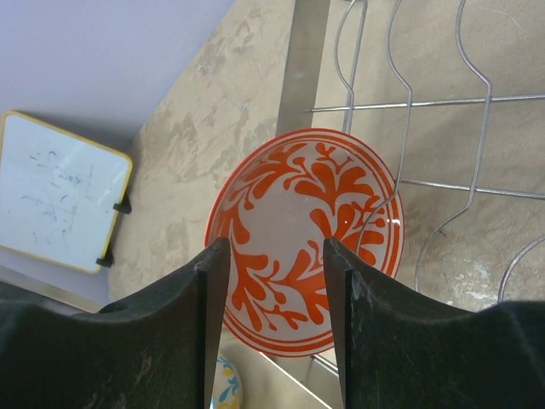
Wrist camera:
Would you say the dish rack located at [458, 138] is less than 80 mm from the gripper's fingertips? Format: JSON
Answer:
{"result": false}
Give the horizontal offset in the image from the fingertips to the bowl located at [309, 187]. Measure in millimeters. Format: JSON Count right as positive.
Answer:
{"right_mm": 20}
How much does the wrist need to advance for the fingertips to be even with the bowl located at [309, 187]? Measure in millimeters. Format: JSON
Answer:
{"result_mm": 57}
